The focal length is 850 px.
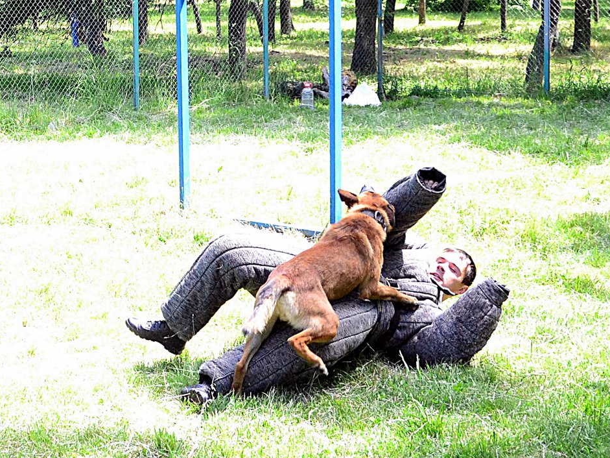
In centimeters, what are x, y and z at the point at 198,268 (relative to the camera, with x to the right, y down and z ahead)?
(-46, 17, 364)

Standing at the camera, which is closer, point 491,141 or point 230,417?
point 230,417

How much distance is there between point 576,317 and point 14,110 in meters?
8.28

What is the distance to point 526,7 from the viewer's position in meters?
14.6

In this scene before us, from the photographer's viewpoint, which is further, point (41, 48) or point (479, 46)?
point (479, 46)

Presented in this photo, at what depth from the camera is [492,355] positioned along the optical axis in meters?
4.05

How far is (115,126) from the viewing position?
10.5 meters

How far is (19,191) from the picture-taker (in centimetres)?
752

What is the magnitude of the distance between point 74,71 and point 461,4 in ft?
59.1

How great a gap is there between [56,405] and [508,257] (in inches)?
125

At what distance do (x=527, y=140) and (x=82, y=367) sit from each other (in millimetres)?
6151

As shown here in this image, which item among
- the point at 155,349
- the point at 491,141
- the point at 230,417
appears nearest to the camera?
the point at 230,417

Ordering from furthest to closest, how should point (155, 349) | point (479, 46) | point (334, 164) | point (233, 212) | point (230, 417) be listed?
point (479, 46) → point (233, 212) → point (334, 164) → point (155, 349) → point (230, 417)

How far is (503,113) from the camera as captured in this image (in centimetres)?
1087

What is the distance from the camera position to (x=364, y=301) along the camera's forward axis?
3645mm

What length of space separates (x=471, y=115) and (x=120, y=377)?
25.7 feet

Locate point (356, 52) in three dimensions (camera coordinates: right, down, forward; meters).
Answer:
(0.89, -3.07, 14.83)

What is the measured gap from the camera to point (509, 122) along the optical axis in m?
10.2

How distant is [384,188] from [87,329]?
346 centimetres

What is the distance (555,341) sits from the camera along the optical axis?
13.9ft

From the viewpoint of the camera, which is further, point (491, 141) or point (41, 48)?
point (41, 48)

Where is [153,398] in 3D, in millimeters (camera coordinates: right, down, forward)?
(-643, 721, 3608)

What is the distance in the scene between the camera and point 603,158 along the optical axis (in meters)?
8.14
